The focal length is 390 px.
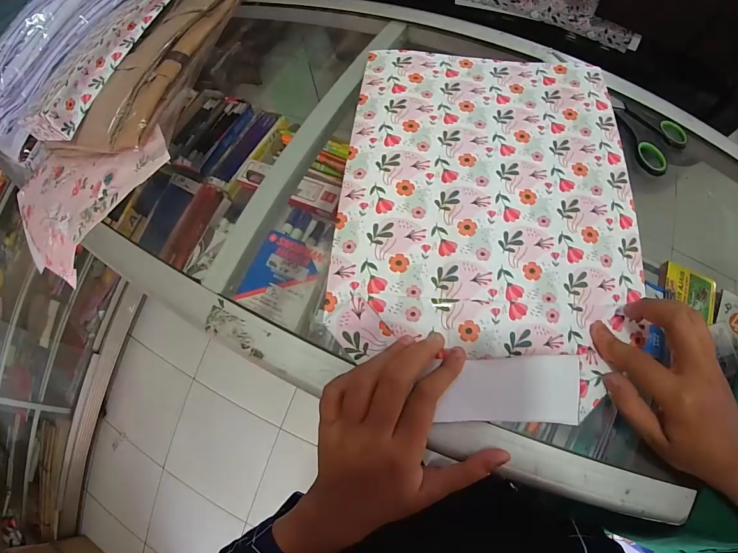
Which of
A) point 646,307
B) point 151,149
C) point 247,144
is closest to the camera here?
point 646,307

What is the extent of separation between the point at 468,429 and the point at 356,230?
0.493 ft

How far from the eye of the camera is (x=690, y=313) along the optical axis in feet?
0.567

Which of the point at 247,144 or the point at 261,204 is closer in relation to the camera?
the point at 261,204

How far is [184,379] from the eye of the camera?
4.643 feet

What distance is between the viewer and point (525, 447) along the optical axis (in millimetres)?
210

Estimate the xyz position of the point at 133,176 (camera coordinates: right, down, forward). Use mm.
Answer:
(-232, -96, 323)

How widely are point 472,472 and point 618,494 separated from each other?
0.106 metres

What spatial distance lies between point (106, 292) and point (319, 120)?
145.7 centimetres

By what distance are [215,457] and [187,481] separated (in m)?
0.175

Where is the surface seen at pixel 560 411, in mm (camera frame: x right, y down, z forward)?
(118, 86, 215)

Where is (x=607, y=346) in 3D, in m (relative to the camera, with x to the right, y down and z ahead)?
(0.151, 0.045, 0.215)

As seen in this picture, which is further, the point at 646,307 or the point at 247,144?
the point at 247,144

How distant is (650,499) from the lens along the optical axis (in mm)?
181

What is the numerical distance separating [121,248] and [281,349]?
17.7 cm

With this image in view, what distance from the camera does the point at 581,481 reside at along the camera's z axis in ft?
0.647

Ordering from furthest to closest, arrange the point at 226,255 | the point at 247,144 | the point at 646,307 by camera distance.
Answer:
the point at 247,144, the point at 226,255, the point at 646,307

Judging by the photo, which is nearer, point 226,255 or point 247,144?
point 226,255

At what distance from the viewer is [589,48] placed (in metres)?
1.327

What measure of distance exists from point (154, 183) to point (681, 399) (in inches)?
27.83

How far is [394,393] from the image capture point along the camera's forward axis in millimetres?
206

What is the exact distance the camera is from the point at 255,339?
0.839 ft

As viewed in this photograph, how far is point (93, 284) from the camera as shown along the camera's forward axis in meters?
1.318
